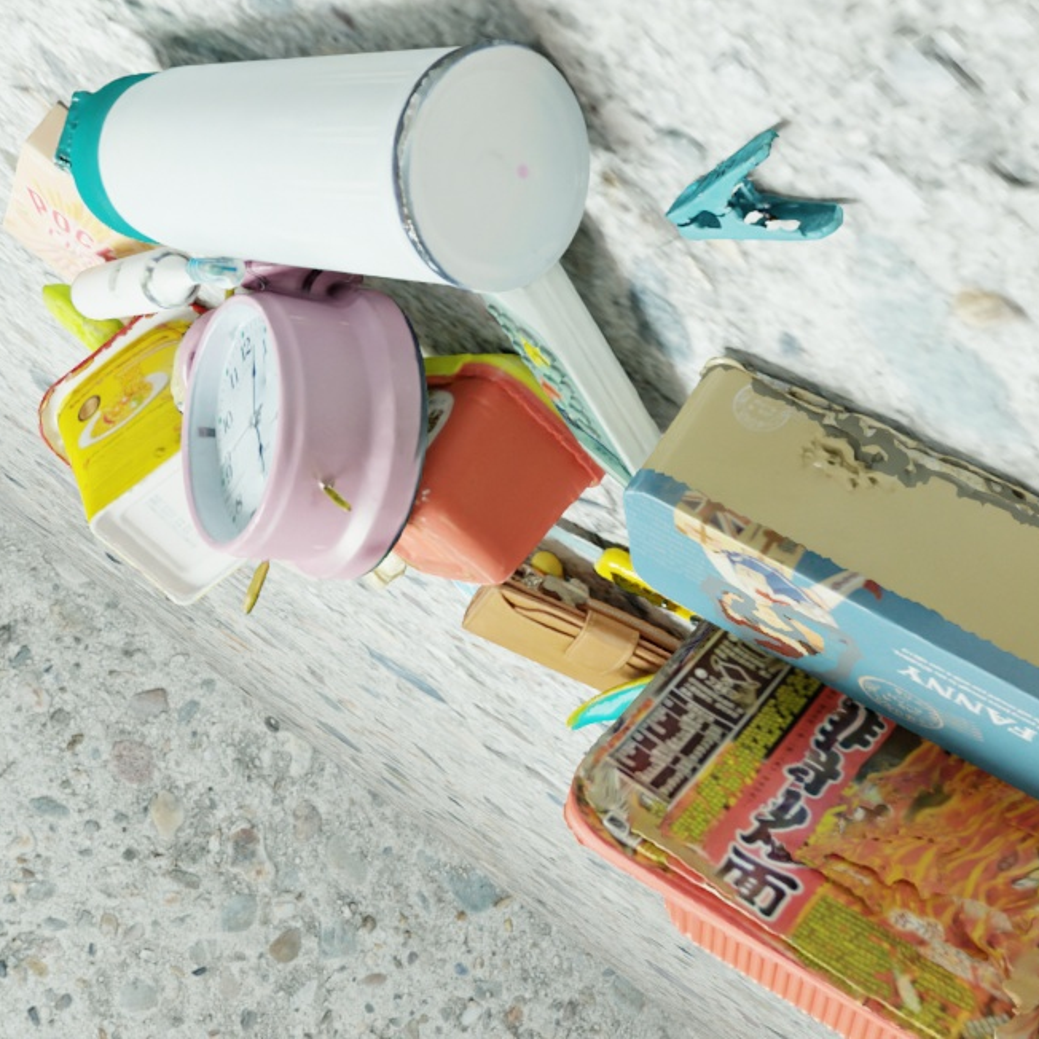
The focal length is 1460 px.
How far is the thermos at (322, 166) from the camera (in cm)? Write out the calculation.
Edges: (55, 160), (588, 160)
Real span across the line of sight ~ 17.3 cm
Apparent span = 588 - 55 = 533 px
Depth = focal length * real span / apparent span = 1460 * 17.3 / 533 = 47.4 cm
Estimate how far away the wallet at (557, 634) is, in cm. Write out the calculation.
Edges: (477, 590), (656, 672)
Real span across the line of sight ~ 10.6 cm
Apparent span = sqrt((656 - 477)**2 + (672 - 590)**2) = 197 px
Depth = focal length * real span / apparent span = 1460 * 10.6 / 197 = 78.6 cm
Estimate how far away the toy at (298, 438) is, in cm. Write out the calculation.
Edges: (305, 298), (305, 575)
Real span across the line of sight ~ 13.1 cm
Apparent span = 575 - 298 = 277 px
Depth = focal length * real span / apparent span = 1460 * 13.1 / 277 = 69.0 cm
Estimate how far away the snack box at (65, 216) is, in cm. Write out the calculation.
Edges: (48, 108), (136, 254)
Real span across the line of sight ~ 8.4 cm
Apparent span = sqrt((136 - 48)**2 + (254 - 108)**2) = 170 px
Depth = focal length * real span / apparent span = 1460 * 8.4 / 170 = 72.1 cm
